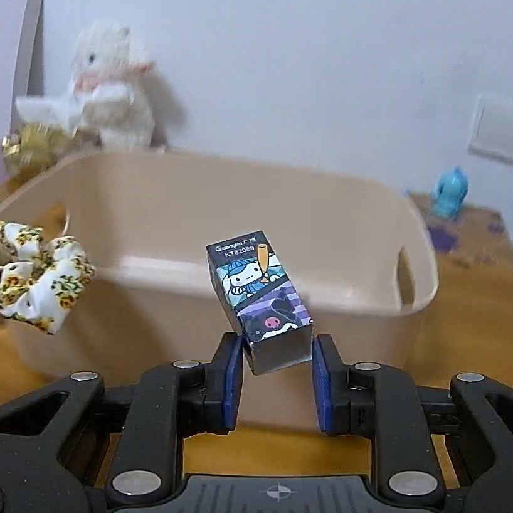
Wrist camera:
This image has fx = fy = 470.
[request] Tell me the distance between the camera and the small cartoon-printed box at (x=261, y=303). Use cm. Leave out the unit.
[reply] 14.3
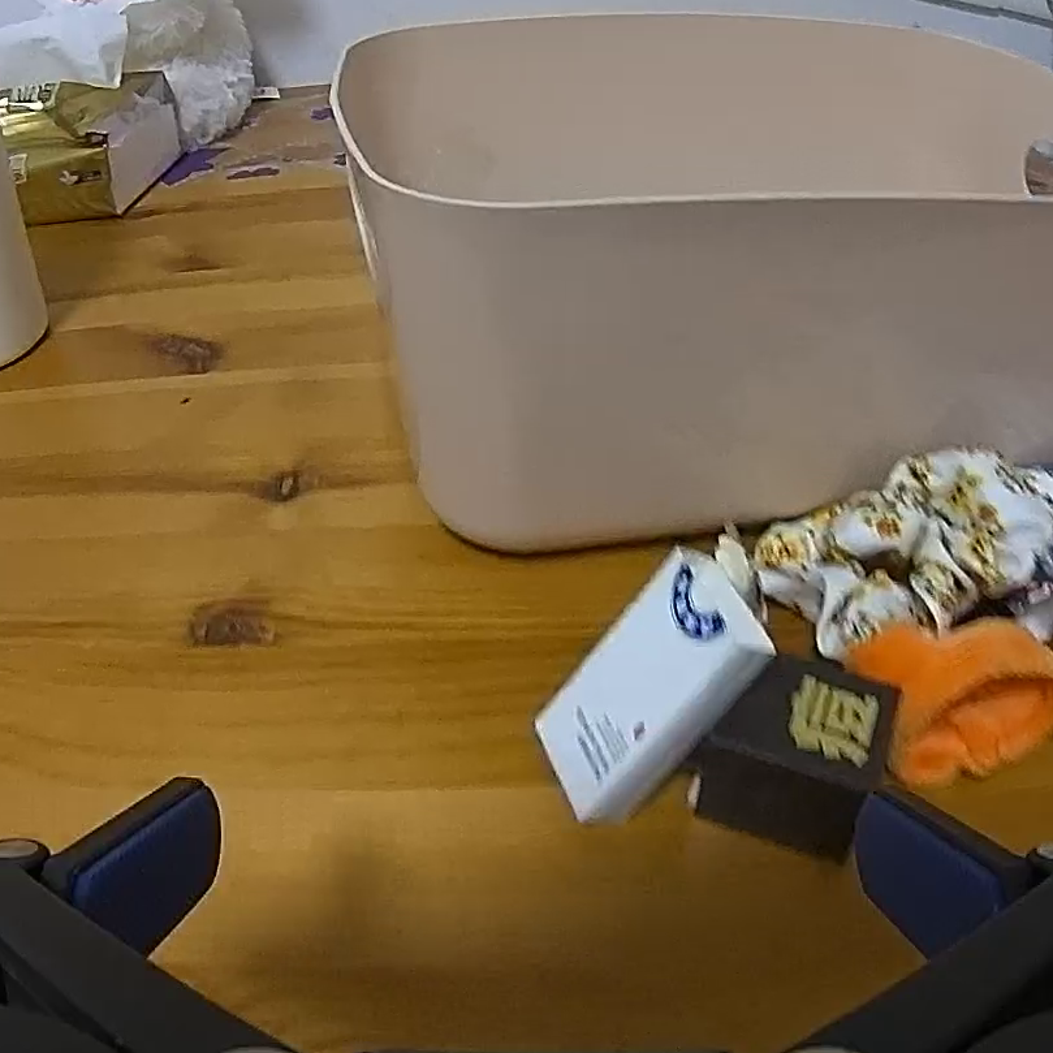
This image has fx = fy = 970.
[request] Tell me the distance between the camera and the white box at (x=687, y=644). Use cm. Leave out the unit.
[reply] 20.2
